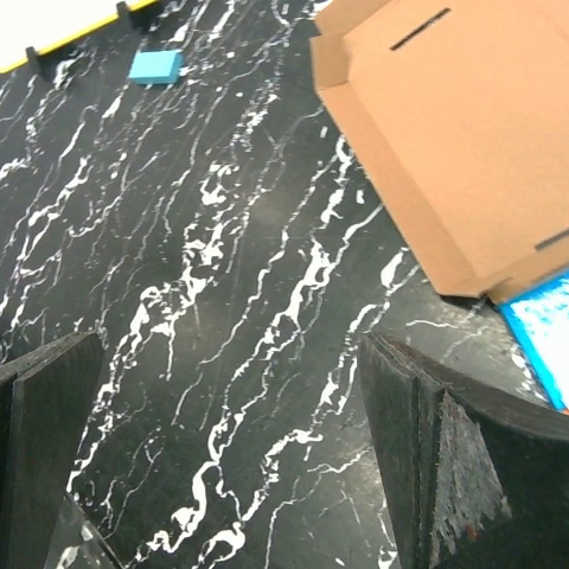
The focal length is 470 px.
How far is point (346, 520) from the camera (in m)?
0.324
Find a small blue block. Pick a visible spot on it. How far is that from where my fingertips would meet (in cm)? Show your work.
Where the fingertips would meet: pixel (225, 341), depth ≈ 14.9 cm
Small blue block: pixel (153, 68), depth ≈ 48.4 cm
Forward = object depth - fingertip depth = 48.4 - 14.9 = 33.5 cm
Right of the fingertips ≈ -9.4 cm
Down from the fingertips ≈ -24.7 cm
Straight-line distance = sqrt(forward^2 + right^2 + down^2) = sqrt(33.5^2 + (-9.4)^2 + (-24.7)^2) = 42.7 cm
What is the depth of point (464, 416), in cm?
7.8
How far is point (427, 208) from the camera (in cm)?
33.4
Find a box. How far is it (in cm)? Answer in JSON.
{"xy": [480, 112], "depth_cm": 33.0}
